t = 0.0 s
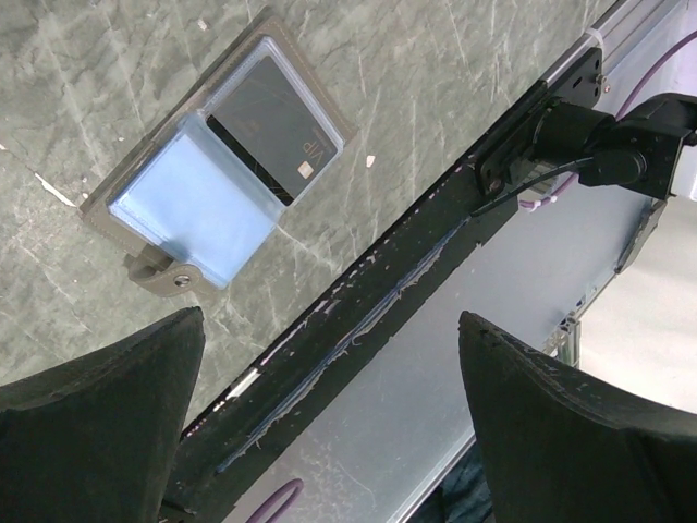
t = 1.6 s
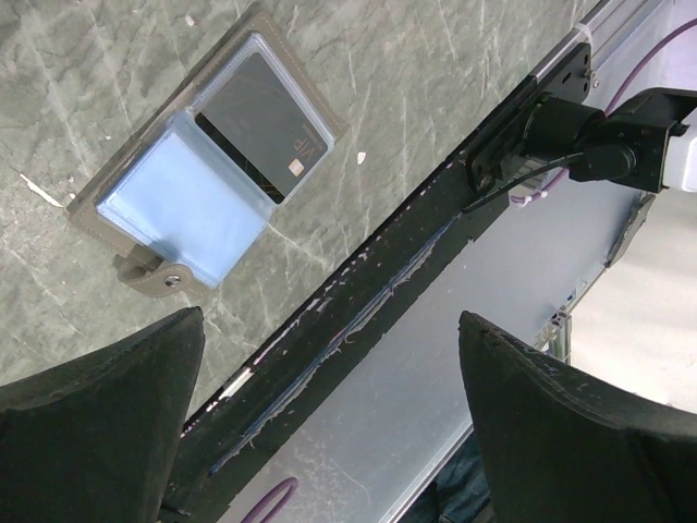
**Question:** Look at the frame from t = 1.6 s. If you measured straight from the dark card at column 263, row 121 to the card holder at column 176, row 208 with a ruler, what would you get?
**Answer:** 7.3 centimetres

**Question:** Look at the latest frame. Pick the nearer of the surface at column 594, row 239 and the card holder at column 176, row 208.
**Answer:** the card holder at column 176, row 208

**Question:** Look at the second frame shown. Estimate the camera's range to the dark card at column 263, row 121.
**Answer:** 28.6 centimetres

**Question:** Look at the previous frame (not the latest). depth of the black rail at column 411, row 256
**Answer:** 46.3 centimetres

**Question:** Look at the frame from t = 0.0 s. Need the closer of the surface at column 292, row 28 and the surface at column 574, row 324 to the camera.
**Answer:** the surface at column 292, row 28

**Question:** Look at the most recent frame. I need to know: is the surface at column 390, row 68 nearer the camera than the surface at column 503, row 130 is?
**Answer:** yep

